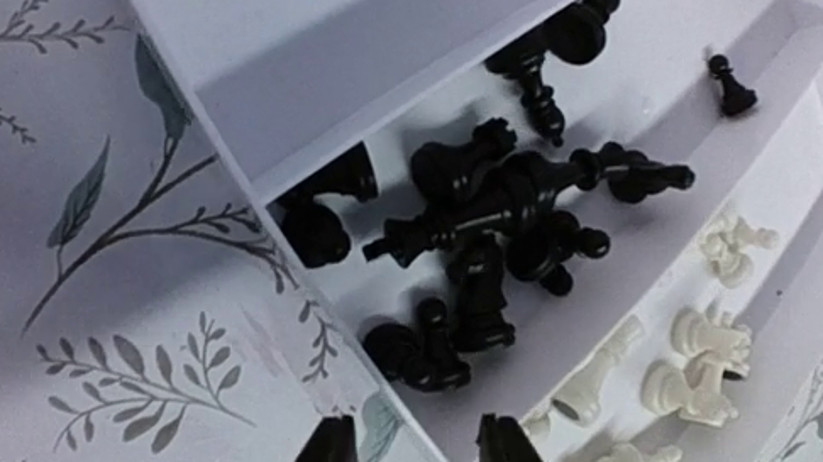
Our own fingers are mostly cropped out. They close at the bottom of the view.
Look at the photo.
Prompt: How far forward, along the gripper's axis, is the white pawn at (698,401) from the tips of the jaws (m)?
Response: Approximately 0.068 m.

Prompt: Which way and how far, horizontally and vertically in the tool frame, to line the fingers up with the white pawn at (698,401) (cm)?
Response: Right 10.8 cm, down 8.3 cm.

